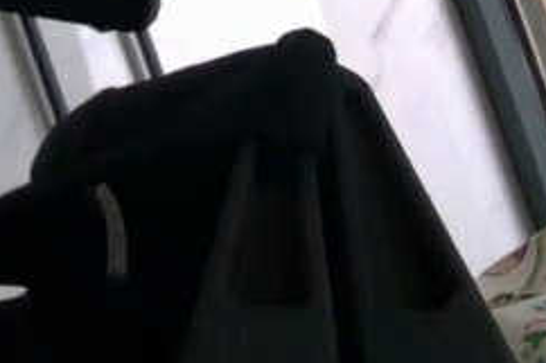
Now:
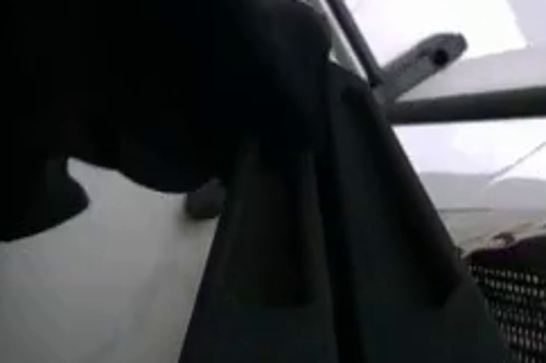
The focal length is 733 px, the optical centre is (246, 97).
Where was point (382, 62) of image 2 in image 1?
hidden
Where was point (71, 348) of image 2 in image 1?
out of view
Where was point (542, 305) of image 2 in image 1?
out of view
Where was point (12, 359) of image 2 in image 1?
out of view
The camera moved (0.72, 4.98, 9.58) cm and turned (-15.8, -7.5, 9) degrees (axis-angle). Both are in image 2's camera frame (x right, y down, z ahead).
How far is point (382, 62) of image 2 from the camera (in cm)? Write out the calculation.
Match in image 1: hidden, so can't triangulate
Depth ≈ 80.2 cm
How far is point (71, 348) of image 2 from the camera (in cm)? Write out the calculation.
Match in image 1: out of view, so can't triangulate
Depth ≈ 69.0 cm
